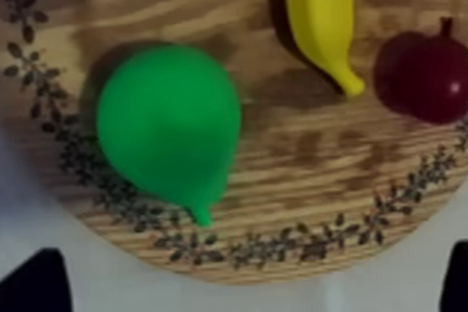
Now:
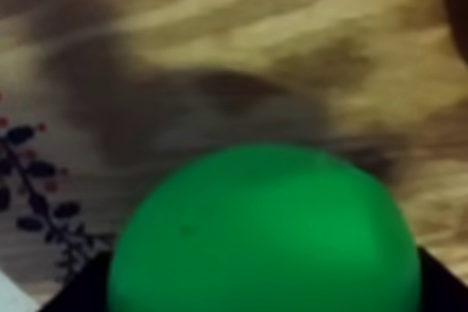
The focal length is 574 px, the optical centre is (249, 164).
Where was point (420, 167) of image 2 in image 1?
[265, 110]
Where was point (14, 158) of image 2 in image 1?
[46, 86]
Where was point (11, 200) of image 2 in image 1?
[40, 111]
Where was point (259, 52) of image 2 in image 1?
[176, 39]
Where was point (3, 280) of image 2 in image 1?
[21, 176]
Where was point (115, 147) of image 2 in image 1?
[101, 85]
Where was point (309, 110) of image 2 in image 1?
hidden
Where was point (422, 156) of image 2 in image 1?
[266, 103]
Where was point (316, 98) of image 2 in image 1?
hidden
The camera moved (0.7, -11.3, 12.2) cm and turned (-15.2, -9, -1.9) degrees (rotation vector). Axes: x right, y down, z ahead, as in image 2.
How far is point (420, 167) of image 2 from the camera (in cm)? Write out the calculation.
Match in image 1: (265, 110)
Lens distortion: too large to triangulate
Depth by eye ≈ 17.6 cm
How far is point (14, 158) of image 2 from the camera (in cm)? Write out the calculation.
Match in image 1: (46, 86)
Lens distortion: too large to triangulate
Depth by eye ≈ 14.6 cm
